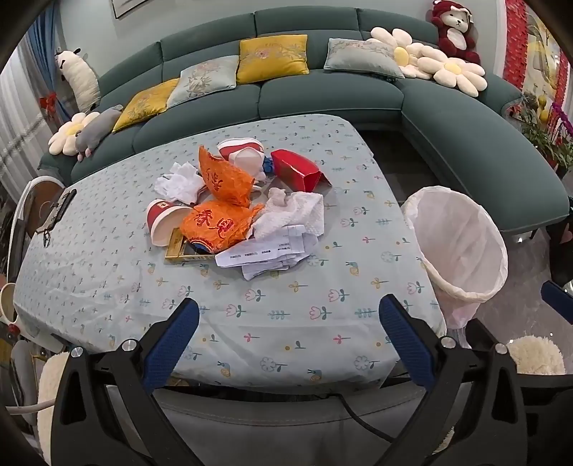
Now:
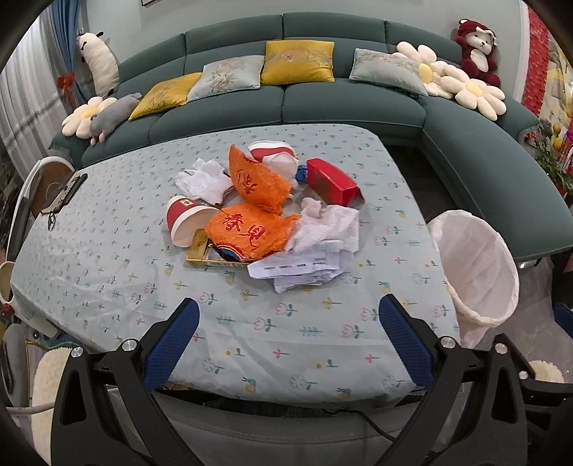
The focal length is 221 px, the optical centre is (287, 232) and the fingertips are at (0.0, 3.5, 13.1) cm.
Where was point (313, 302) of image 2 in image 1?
[280, 286]
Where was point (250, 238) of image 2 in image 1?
[219, 231]
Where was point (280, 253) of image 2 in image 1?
[245, 242]
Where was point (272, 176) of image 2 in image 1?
[235, 171]
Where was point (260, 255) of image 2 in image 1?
[226, 245]
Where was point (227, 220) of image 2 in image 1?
[198, 217]
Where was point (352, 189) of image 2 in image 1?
[314, 174]
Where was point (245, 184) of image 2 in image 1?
[213, 182]
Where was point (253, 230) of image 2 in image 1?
[221, 223]
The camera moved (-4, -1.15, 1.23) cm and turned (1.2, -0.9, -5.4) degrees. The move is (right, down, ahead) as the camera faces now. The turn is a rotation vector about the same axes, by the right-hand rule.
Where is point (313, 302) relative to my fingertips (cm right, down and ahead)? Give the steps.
In image 1: (280, 286)
Lens distortion: small
Without the rotation = (280, 286) rotated by (-1.2, 0.9, 5.4) degrees = (278, 290)
Parallax in x = 278 - 313 = -35 px
Pixels from centre = 278 - 287 = -9 px
Depth = (focal length · move right - pixels from centre · move ahead) / parallax = (221 · (-4) - (-9) · 1.23) / (-35) = (-884 - (-11.07)) / (-35) = -872.93 / (-35) = 24.9 cm
Right of the camera ≈ 3.1 cm
Down from the camera ≈ 8.1 cm
From the fingertips = (right, down, depth) - fingertips = (3.1, 8.1, 24.9) - (0.0, 3.5, 13.1) = (3.1, 4.6, 11.8) cm
Would the fingertips close on that exact spot? no
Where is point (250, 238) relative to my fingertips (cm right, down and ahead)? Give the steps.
In image 1: (219, 231)
Lens distortion: too large to triangulate
Depth ≈ 27.4 cm
Right of the camera = (x - centre x) · depth / focal length = (250 - 287) · 27.4 / 221 = -4.6 cm
Down from the camera = (y - centre y) · depth / focal length = (238 - 232) · 27.4 / 221 = 0.7 cm
From the fingertips = (right, down, depth) - fingertips = (-4.6, 0.7, 27.4) - (0.0, 3.5, 13.1) = (-4.6, -2.8, 14.3) cm
Would the fingertips close on that exact spot? no
